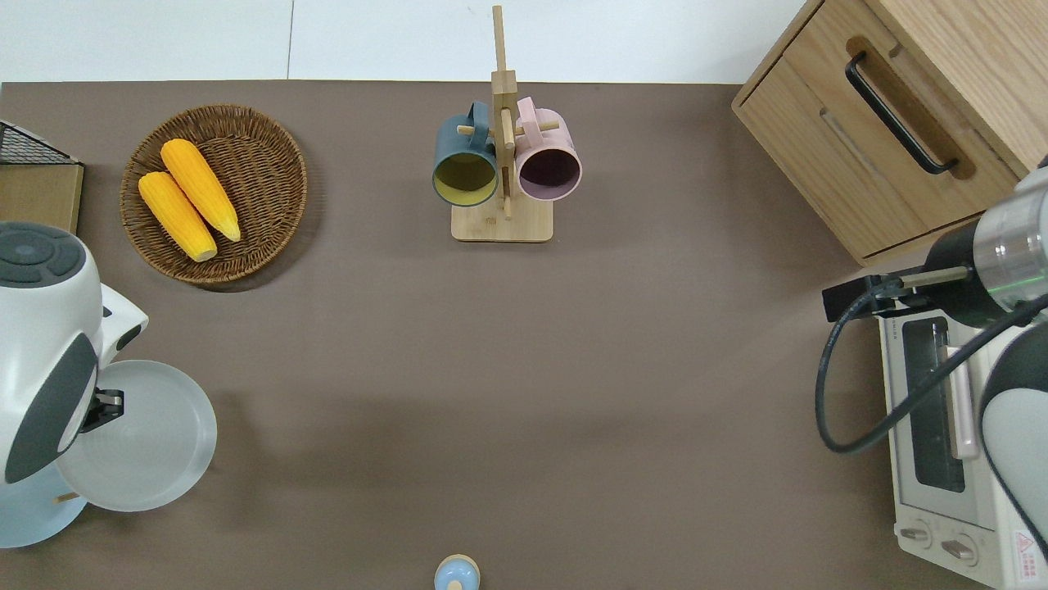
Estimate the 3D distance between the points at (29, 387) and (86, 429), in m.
0.288
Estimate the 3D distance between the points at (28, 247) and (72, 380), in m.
0.097
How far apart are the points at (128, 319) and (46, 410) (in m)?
0.183
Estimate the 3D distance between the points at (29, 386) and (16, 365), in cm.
1.6
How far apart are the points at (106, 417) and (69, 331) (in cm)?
24.7
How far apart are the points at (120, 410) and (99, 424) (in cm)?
3.1
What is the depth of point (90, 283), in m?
0.421
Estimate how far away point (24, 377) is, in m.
0.376
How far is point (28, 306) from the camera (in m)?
0.380
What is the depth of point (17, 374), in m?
0.374
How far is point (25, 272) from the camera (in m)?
0.381
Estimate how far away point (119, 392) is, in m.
0.613
